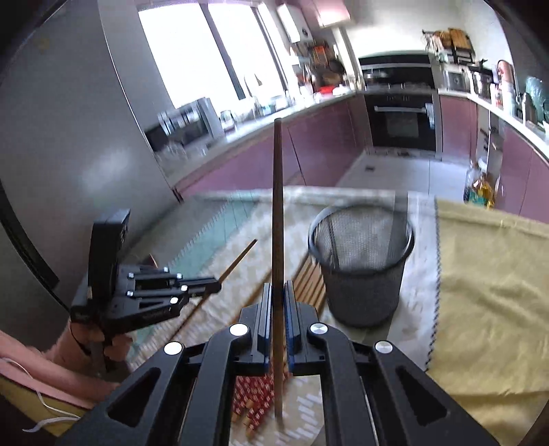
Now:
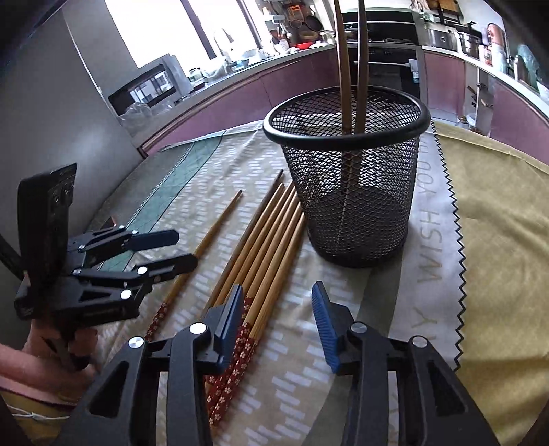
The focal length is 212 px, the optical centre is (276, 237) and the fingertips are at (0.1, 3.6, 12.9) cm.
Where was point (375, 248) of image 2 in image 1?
[372, 315]
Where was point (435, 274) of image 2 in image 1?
[412, 336]
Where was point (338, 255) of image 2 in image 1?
[347, 319]
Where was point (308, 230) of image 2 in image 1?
[327, 300]
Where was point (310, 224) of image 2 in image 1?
[329, 295]
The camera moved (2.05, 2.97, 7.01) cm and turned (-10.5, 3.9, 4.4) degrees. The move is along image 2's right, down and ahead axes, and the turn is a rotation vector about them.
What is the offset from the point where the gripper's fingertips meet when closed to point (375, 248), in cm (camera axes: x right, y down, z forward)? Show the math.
Same point in image 1: (372, 315)
Lens distortion: too large to triangulate
Depth ≈ 12.2 cm
Right of the camera ≈ 6.2 cm
Down from the camera ≈ 0.7 cm
Offset = (right, down, depth) - fingertips = (6.2, 0.7, 12.2) - (0.1, 3.6, 12.9) = (6.1, -2.9, -0.7) cm
Between the fingers? no
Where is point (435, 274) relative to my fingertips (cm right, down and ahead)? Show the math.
Same point in image 1: (412, 336)
Lens distortion: too large to triangulate
Depth ≈ 11.1 cm
Right of the camera ≈ 10.7 cm
Down from the camera ≈ 2.5 cm
Offset = (right, down, depth) - fingertips = (10.7, 2.5, 11.1) - (0.1, 3.6, 12.9) = (10.6, -1.1, -1.8) cm
Between the fingers? no
